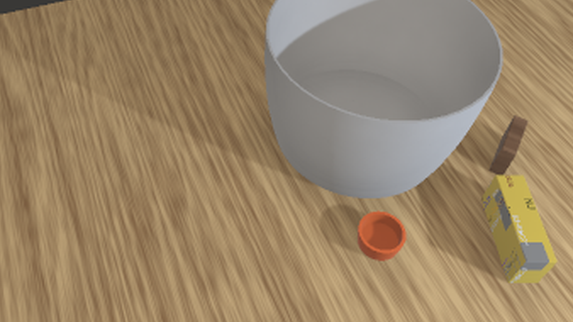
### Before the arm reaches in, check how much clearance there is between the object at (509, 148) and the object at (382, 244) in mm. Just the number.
132

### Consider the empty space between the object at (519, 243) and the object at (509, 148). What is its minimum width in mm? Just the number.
27

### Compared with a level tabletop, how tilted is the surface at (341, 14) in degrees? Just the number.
85

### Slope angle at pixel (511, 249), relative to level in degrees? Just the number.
89

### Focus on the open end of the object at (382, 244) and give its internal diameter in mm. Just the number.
38

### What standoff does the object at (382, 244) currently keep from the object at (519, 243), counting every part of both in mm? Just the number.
90

